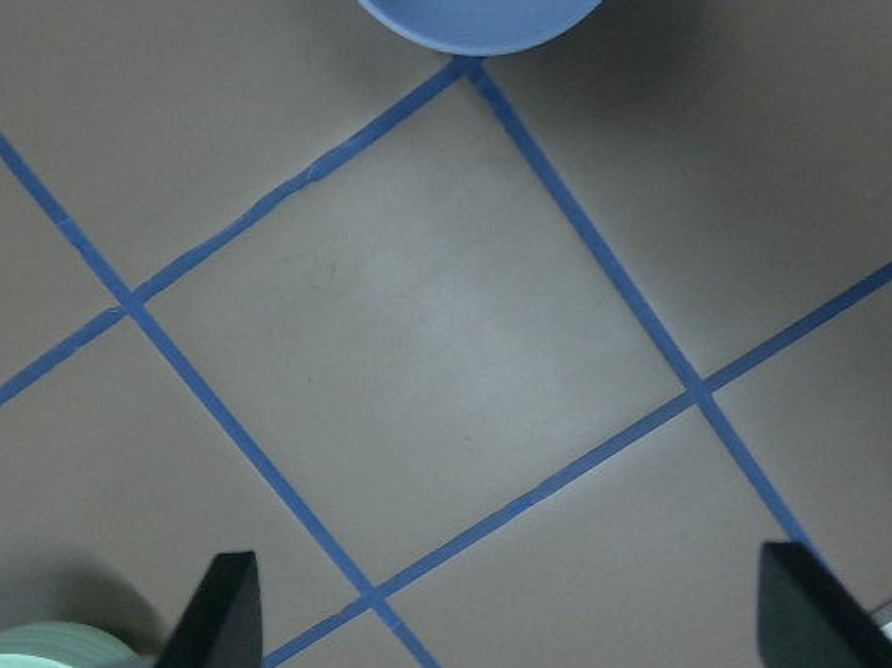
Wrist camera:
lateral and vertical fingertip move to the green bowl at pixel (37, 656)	234 mm to the left / 184 mm down.
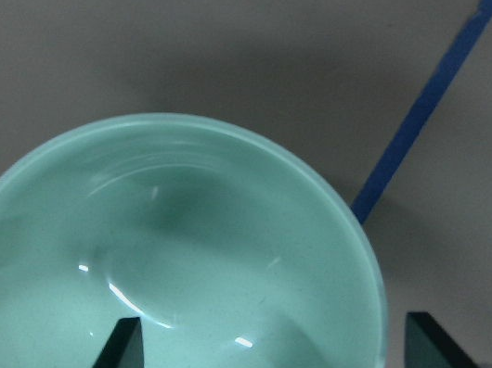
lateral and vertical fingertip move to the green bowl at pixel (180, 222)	38 mm to the left / 30 mm up.
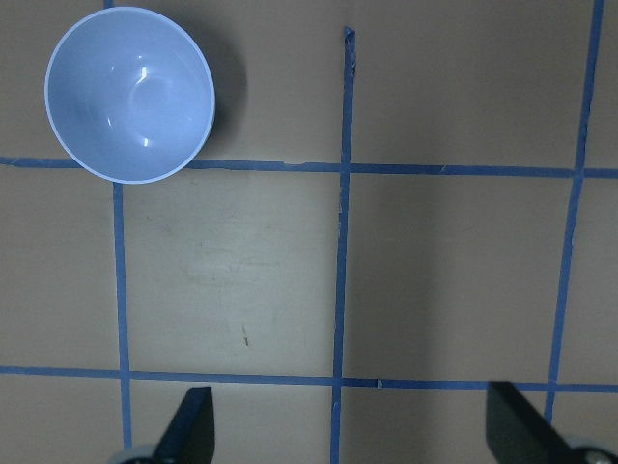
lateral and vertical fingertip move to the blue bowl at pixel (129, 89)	197 mm to the left / 168 mm up.
